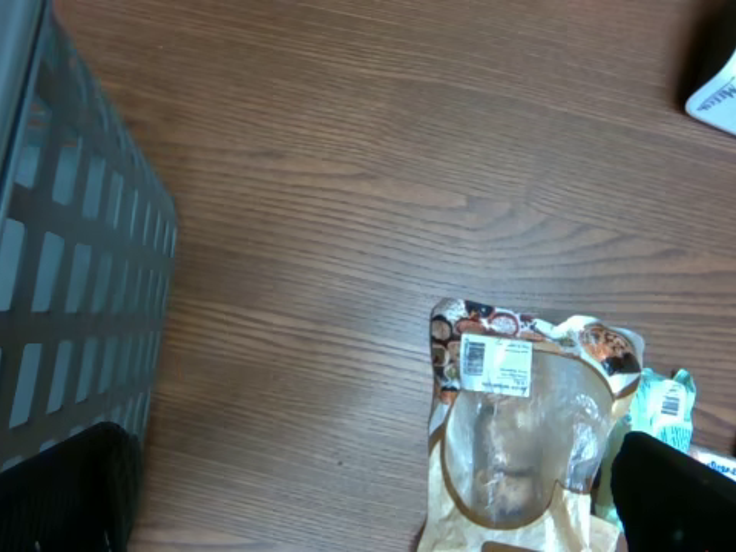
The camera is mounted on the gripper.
the surface at (x=399, y=382) observed depth:
37.6 cm.
measured depth of the surface at (x=469, y=59):
40.8 cm.
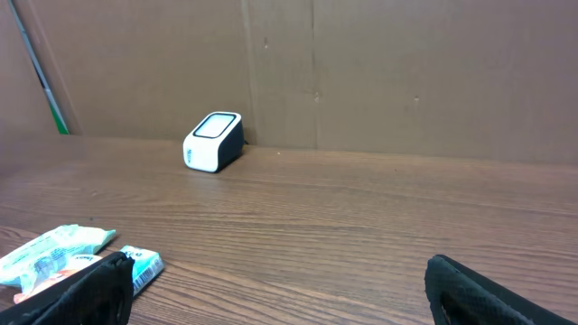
the surface at (x=546, y=92) observed depth:
47.9 cm.
measured depth of the surface at (x=300, y=106):
62.9 cm.
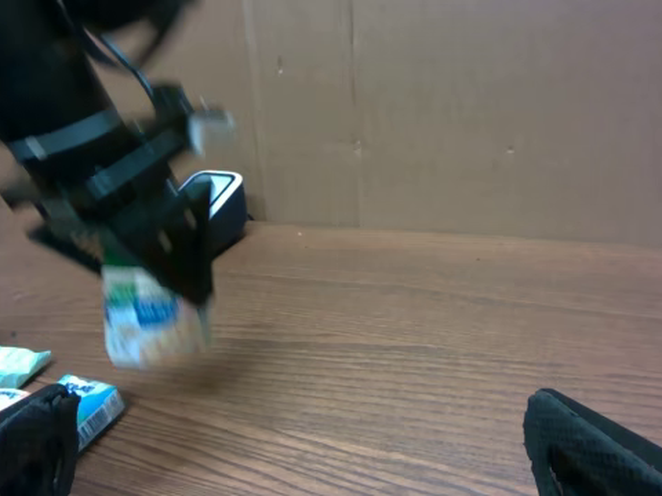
the surface at (x=8, y=466) observed depth:
6.6 cm.
measured depth of the surface at (x=490, y=416):
32.7 cm.
